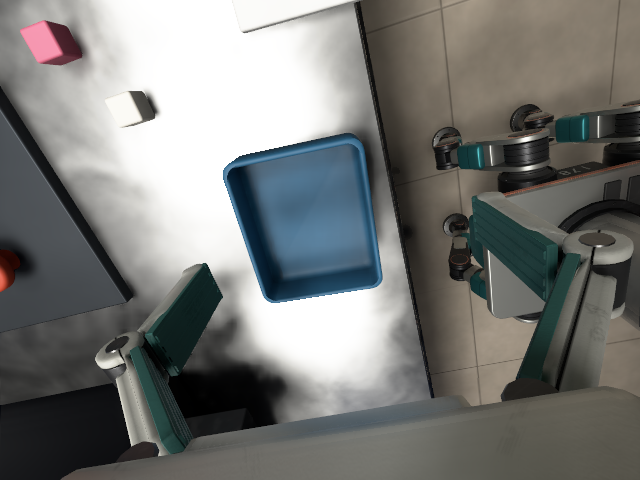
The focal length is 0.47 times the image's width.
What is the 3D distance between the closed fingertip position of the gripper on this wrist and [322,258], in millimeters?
108

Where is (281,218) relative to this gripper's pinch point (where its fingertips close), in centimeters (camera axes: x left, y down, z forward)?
(4.1, -2.4, 9.2)

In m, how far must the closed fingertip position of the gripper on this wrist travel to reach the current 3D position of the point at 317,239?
0.100

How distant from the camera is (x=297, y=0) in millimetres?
197

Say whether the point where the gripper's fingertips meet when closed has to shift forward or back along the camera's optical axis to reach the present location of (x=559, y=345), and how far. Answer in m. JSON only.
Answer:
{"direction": "back", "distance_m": 0.101}

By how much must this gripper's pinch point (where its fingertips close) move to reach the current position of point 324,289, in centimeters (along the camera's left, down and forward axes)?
(0.5, 3.6, 8.9)

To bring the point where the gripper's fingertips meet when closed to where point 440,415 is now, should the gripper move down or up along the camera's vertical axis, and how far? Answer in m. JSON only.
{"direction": "down", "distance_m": 0.021}

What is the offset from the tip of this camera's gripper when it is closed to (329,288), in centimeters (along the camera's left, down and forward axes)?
(0.1, 3.5, 8.9)

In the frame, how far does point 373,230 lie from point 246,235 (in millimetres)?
96

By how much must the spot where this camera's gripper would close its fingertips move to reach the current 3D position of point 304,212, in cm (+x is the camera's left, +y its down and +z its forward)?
(2.2, -2.8, 8.9)

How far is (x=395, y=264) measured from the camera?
0.284 meters

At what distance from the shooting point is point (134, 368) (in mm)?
108

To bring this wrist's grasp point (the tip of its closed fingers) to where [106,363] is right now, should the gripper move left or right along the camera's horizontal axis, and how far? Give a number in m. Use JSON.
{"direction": "left", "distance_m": 0.088}

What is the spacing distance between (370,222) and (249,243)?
93mm

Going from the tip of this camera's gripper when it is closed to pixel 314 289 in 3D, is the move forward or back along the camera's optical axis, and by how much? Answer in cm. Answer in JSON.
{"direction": "forward", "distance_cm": 9.2}

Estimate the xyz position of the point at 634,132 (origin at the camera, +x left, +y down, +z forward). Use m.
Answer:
(-0.619, -0.212, 0.618)

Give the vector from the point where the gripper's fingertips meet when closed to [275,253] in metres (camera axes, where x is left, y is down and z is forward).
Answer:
(0.049, 0.006, 0.106)

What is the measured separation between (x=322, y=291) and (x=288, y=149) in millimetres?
116

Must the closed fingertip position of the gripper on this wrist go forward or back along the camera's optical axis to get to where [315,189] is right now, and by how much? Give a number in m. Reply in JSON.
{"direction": "forward", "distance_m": 0.080}

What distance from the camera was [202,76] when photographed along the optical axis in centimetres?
22.4
